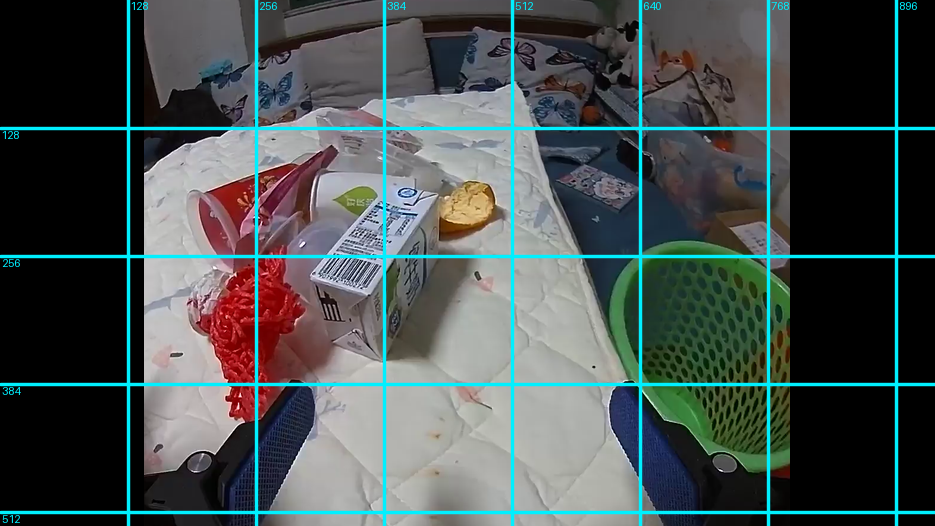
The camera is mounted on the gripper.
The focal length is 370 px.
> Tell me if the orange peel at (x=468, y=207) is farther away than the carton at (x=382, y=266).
Yes.
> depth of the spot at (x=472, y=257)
29.9 centimetres.
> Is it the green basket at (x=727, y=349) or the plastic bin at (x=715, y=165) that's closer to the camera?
The green basket.
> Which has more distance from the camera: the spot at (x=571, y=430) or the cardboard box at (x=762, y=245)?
The cardboard box at (x=762, y=245).
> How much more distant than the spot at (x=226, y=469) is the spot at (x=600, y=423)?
12.8 centimetres.
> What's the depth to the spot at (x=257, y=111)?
145.0 centimetres.
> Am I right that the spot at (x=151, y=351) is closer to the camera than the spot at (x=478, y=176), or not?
Yes.
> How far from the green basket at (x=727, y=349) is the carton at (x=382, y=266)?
44.8 centimetres.
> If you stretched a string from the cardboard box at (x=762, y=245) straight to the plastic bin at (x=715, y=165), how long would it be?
23.6 centimetres.
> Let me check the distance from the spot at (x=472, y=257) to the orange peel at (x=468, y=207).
6.1 centimetres.
